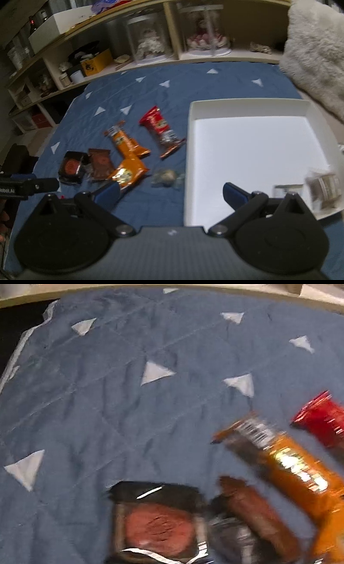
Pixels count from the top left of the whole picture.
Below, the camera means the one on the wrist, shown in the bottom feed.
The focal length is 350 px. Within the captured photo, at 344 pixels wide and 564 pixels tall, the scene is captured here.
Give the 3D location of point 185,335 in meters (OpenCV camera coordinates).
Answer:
(0.014, -0.120, 0.458)

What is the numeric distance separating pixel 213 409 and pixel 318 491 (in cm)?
13.9

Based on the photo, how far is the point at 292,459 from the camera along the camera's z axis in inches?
11.61

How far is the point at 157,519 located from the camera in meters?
0.244

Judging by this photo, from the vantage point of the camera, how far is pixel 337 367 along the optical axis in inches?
17.18

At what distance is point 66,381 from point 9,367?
0.380 feet

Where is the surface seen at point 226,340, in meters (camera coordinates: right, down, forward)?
(0.068, -0.114, 0.454)

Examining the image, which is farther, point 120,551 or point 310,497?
point 310,497

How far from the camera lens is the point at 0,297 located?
62.1 centimetres

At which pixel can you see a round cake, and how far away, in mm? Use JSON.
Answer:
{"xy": [157, 531], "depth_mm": 237}

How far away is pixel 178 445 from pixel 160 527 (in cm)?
10.2

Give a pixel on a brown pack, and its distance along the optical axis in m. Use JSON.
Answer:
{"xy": [261, 522], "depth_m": 0.243}

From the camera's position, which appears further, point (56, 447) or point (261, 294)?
point (261, 294)

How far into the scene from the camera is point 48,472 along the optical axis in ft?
0.961

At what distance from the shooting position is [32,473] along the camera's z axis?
291 mm

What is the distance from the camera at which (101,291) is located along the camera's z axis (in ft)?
1.868

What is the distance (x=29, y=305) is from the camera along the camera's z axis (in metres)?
0.629

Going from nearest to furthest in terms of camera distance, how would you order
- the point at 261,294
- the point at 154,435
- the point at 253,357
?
the point at 154,435
the point at 253,357
the point at 261,294

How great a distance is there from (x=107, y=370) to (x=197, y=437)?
0.143 meters
